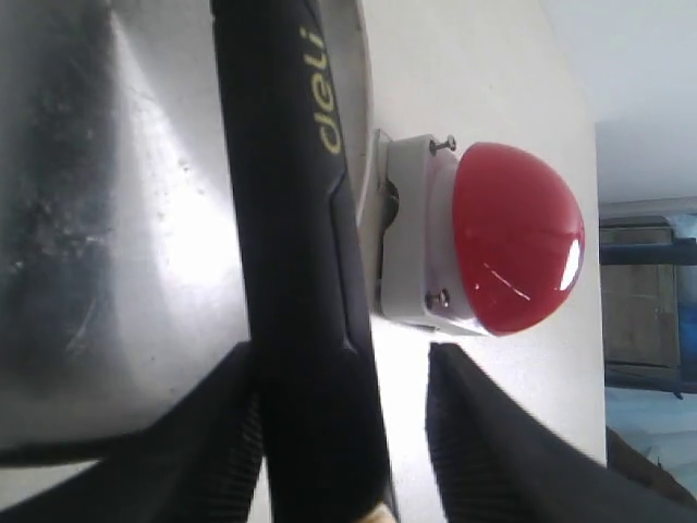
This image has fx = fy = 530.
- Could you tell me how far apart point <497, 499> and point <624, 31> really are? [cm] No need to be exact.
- 66 cm
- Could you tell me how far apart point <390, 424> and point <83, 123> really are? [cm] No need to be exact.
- 18 cm
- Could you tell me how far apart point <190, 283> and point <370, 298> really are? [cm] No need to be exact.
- 10 cm
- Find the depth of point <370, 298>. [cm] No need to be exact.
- 23 cm
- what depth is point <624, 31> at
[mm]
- 607 mm
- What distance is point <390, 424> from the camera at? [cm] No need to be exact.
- 24 cm
